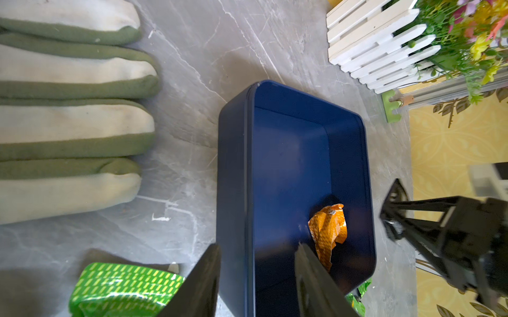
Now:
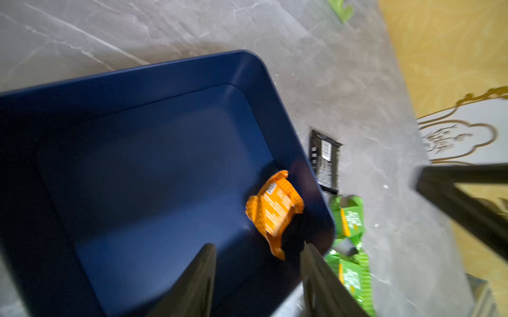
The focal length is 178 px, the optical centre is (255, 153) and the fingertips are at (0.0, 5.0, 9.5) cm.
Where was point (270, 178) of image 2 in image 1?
[328, 205]
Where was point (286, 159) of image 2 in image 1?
[343, 196]
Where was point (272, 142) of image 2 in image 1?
[337, 181]
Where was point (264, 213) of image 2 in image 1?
[328, 228]
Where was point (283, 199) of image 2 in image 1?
[336, 225]
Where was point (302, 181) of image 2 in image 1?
[352, 219]
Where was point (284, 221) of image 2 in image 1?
[333, 243]
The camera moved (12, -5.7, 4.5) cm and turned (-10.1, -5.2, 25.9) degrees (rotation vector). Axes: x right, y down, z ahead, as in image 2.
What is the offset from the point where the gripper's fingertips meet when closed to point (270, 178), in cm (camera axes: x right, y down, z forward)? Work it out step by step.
Same point in image 1: (328, 205)
Lens distortion: small
With the camera's turn undone = (328, 205) rotated by (10.1, 5.2, -25.9) degrees = (355, 134)
Parallax in x = 355 - 270 = 85 px
Pixels from centre = 355 - 255 = 100 px
Depth = (focal length × move right - pixels from centre × move ahead) / parallax = (178 × 12 - 100 × 4.5) / 85 = (2136 - 450) / 85 = 1686 / 85 = 19.8 cm
Right of the camera ≈ 1.7 cm
Down from the camera ≈ 2.5 cm
Offset = (right, down, depth) - fingertips = (1.7, 2.5, 19.8) - (0.0, 5.0, 9.5) = (1.7, -2.5, 10.3) cm
Would closing now pinch that exact spot? no
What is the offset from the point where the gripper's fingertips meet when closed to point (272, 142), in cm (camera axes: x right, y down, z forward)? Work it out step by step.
Same point in image 1: (337, 181)
Lens distortion: small
With the camera's turn undone = (337, 181) rotated by (10.1, 5.2, -25.9) degrees = (355, 107)
Parallax in x = 355 - 272 = 83 px
Pixels from centre = 355 - 255 = 100 px
Depth = (focal length × move right - pixels from centre × move ahead) / parallax = (178 × 12 - 100 × 4.5) / 83 = (2136 - 450) / 83 = 1686 / 83 = 20.3 cm
Right of the camera = (x - centre x) × depth / focal length = (272 - 255) × 20.3 / 178 = 1.9 cm
Down from the camera = (y - centre y) × depth / focal length = (142 - 153) × 20.3 / 178 = -1.3 cm
Offset = (right, down, depth) - fingertips = (1.9, -1.3, 20.3) - (0.0, 5.0, 9.5) = (1.9, -6.3, 10.8) cm
Would closing now pinch that exact spot? no
